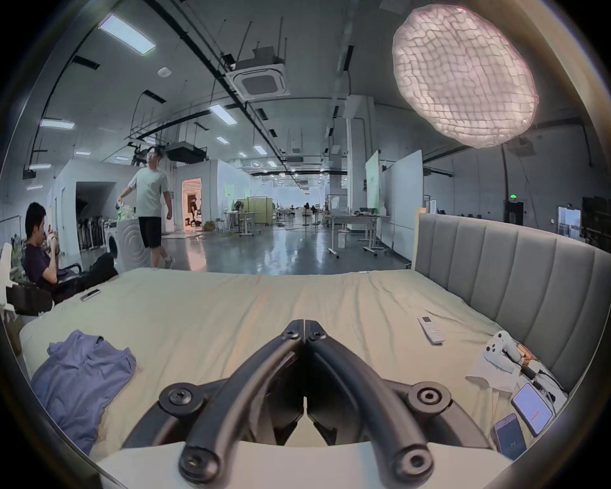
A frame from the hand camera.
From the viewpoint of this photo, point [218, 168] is 6.12m away.
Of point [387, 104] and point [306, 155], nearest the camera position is point [387, 104].
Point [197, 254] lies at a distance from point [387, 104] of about 7.67m.
